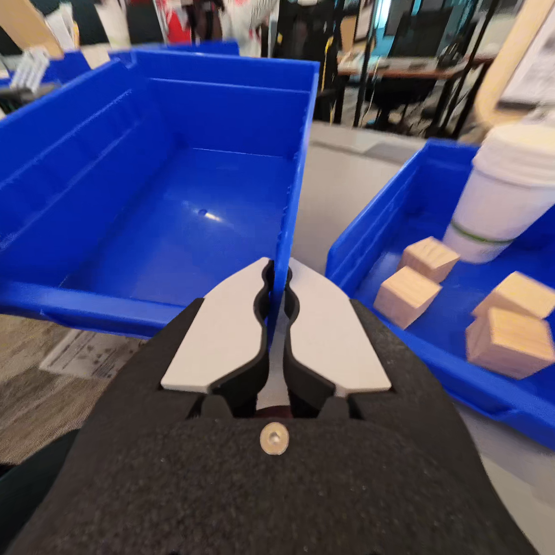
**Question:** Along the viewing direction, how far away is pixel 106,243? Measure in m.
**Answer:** 0.235 metres

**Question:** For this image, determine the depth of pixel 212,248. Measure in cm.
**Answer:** 23.6 centimetres

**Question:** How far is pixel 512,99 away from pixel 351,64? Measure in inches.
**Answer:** 98.7 inches

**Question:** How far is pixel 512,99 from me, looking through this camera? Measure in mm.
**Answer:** 291 millimetres

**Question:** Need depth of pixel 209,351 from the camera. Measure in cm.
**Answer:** 7.3 centimetres

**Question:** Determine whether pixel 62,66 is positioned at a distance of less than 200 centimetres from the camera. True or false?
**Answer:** True

